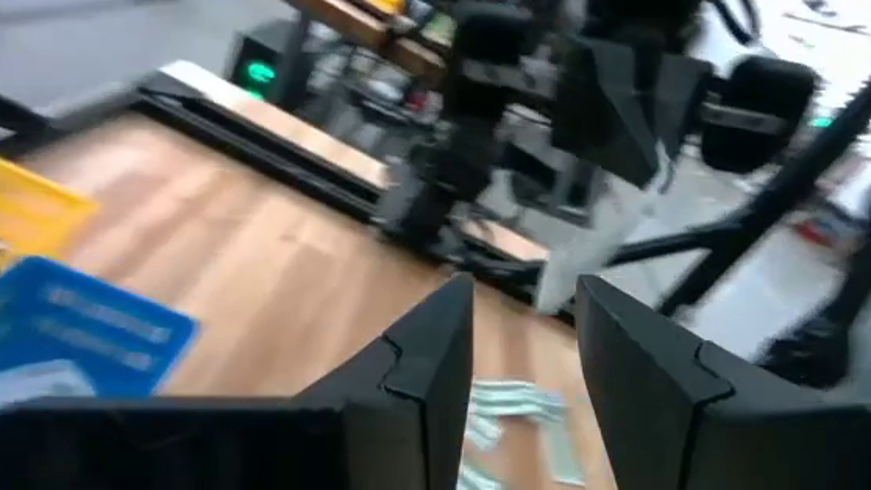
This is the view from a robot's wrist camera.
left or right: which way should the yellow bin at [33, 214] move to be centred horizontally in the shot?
right
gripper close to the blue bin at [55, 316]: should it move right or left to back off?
right
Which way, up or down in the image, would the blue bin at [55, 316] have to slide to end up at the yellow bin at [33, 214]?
up
